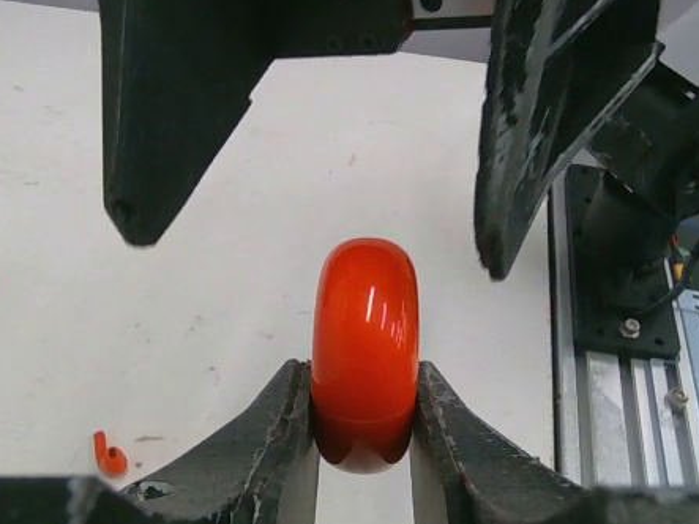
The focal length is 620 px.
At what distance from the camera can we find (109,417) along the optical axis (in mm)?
362

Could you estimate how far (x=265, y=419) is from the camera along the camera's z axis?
10.3 centimetres

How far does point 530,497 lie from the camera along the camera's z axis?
0.225ft

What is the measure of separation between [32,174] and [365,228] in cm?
27.8

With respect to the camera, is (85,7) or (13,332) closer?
(13,332)

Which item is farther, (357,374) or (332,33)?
(332,33)

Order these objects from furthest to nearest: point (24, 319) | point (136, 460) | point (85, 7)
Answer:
point (85, 7)
point (24, 319)
point (136, 460)

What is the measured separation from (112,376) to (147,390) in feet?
0.083

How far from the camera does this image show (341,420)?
11.2 centimetres

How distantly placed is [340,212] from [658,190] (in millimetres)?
230

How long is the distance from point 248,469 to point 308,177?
1.489 ft

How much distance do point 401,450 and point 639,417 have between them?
1.035 ft

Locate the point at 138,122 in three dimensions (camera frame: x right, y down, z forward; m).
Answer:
(-0.042, -0.028, 0.127)

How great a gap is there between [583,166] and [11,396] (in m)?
0.474

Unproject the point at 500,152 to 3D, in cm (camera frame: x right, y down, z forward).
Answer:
(2.4, -1.7, 9.7)

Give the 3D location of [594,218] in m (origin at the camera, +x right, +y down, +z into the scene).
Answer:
(0.179, -0.031, 0.449)

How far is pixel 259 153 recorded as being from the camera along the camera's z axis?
545mm

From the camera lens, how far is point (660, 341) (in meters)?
0.414

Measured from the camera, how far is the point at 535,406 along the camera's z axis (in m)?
0.377

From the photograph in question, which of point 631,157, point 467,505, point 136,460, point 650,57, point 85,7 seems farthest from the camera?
point 85,7

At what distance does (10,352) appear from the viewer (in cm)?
39.1

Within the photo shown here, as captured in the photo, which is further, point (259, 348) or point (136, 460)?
point (259, 348)

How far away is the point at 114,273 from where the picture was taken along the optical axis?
17.41 inches
